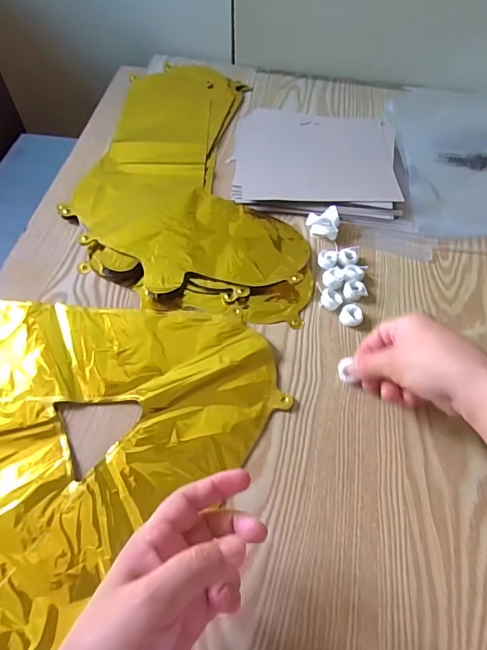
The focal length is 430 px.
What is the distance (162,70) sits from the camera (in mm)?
697

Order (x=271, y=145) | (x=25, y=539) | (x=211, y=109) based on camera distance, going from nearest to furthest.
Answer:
1. (x=25, y=539)
2. (x=271, y=145)
3. (x=211, y=109)

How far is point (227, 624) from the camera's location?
29.5 centimetres

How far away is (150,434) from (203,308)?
138 mm

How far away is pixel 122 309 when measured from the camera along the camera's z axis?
0.443m

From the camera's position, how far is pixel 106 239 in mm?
475

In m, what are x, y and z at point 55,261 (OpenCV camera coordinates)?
(-0.209, -0.071, 0.479)

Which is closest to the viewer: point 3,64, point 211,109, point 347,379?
point 347,379

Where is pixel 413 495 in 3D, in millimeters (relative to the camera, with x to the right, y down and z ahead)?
(135, 136, 344)

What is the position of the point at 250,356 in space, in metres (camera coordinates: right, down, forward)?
(0.006, 0.030, 0.406)

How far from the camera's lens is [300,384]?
0.397 m

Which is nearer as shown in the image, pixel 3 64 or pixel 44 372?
pixel 44 372

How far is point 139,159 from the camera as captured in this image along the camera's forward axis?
57.4 cm

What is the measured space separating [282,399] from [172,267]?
184 millimetres

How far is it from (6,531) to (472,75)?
834 millimetres

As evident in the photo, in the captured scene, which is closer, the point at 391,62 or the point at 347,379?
the point at 347,379

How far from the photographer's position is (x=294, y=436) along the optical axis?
0.370 m

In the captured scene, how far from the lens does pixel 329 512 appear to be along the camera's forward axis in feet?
1.102

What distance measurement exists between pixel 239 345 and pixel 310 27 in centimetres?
56.7

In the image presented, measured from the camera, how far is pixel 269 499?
340 millimetres

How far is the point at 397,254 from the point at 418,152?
0.188m

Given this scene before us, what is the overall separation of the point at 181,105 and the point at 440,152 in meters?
0.373

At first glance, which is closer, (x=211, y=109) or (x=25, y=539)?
(x=25, y=539)
